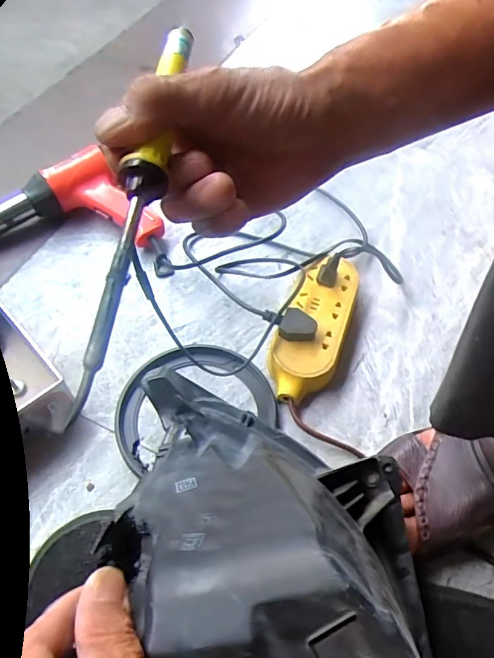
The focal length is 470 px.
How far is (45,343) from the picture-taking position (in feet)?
1.69

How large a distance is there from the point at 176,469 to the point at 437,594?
25.6 cm

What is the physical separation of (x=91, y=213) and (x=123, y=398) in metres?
0.26

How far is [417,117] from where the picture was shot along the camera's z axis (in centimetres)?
28.3

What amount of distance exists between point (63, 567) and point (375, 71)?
42.6 centimetres

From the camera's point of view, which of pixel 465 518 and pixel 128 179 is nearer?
pixel 128 179

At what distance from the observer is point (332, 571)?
200 millimetres

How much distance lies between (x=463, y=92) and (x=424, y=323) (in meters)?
0.31

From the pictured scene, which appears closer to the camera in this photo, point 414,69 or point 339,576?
point 339,576

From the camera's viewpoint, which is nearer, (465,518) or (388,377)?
(465,518)

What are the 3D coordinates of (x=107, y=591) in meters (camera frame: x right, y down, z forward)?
(-0.063, 0.119, 0.213)

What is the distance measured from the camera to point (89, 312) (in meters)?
0.54

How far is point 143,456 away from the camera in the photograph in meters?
0.45

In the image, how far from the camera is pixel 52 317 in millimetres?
533

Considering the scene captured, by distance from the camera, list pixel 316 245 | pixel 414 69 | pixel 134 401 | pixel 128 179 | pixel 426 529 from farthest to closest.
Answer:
pixel 316 245
pixel 134 401
pixel 426 529
pixel 414 69
pixel 128 179

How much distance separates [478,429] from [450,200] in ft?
1.45

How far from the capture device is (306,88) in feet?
0.81

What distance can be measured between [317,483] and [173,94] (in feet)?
0.84

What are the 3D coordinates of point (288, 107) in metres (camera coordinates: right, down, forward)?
(0.021, -0.111, 0.237)

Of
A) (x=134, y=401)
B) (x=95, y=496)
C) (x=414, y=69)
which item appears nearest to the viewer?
(x=414, y=69)

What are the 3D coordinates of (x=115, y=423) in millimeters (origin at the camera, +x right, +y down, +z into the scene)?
(-131, 95, 471)

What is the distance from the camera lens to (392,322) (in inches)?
21.63

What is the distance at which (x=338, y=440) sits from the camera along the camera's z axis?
0.47 m
